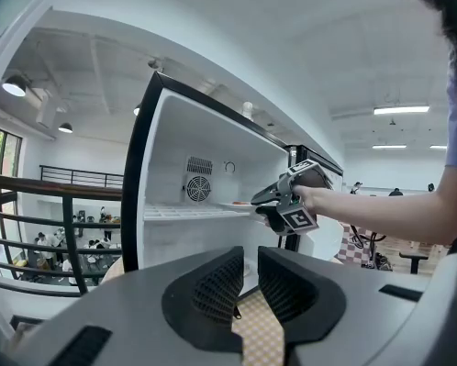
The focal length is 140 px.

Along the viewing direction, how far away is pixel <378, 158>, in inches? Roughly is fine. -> About 137 inches.
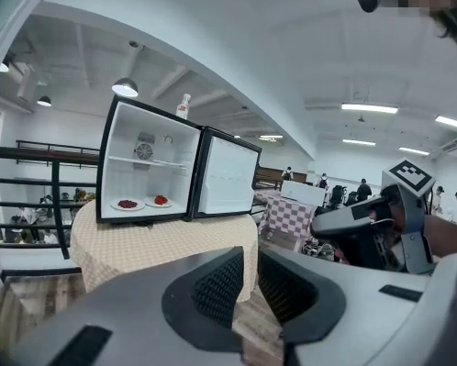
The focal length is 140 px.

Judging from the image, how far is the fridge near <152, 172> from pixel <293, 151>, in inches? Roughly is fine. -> About 217 inches.
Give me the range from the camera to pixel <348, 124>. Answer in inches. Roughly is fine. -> About 134 inches.
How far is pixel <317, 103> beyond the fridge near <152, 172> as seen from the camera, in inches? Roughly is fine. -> About 94 inches.
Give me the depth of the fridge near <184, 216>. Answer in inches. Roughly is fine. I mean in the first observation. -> About 10 inches.
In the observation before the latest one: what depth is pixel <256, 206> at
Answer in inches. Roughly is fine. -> About 14 inches.
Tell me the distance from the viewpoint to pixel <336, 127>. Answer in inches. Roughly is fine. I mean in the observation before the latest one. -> About 133 inches.
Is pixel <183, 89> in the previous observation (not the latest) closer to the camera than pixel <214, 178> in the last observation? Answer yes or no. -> Yes.
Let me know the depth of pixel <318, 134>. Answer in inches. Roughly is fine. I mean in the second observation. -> About 186 inches.
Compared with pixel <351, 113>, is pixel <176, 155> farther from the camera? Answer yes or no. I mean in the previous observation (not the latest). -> No.
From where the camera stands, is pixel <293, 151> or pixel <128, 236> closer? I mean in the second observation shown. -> Pixel <128, 236>.
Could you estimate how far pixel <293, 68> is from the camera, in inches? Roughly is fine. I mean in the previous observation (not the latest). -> About 71 inches.
